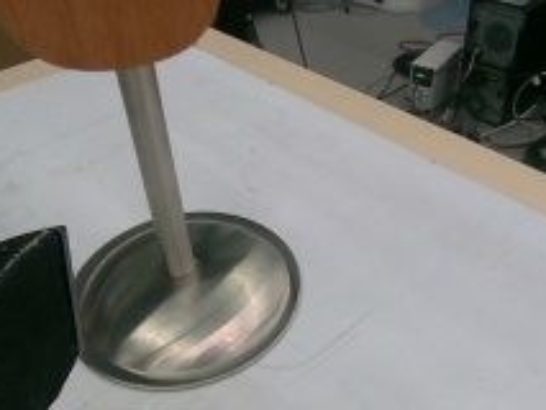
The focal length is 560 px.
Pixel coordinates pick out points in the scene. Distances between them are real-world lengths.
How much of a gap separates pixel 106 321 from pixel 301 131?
244mm

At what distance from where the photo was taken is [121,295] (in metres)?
0.349

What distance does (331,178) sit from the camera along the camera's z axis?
43.7 cm

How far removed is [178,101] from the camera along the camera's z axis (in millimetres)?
553

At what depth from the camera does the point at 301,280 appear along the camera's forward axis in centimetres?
35.0

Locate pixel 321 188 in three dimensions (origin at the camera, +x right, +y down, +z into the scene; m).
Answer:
(0.037, -0.012, 0.428)

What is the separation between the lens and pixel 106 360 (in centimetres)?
31.1

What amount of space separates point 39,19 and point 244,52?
0.430 m

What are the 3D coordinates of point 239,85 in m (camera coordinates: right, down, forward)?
(-0.034, -0.121, 0.571)

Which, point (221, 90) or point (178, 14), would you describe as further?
point (221, 90)

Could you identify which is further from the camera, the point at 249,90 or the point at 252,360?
the point at 249,90

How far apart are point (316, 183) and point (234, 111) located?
0.139 m

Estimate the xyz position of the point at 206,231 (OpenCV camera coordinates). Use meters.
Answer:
(-0.046, 0.019, 0.391)

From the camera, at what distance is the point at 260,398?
0.948ft

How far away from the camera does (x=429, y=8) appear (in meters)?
2.466

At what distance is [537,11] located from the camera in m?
1.478

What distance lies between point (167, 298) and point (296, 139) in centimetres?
20.0

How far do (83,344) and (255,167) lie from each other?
0.199 meters

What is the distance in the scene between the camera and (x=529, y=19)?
4.826 ft

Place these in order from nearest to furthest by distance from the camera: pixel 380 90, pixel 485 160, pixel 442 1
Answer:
1. pixel 485 160
2. pixel 380 90
3. pixel 442 1

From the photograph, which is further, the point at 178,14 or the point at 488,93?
the point at 488,93

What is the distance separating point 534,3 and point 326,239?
1380 millimetres

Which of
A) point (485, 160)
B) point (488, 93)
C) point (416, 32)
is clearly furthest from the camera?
point (416, 32)
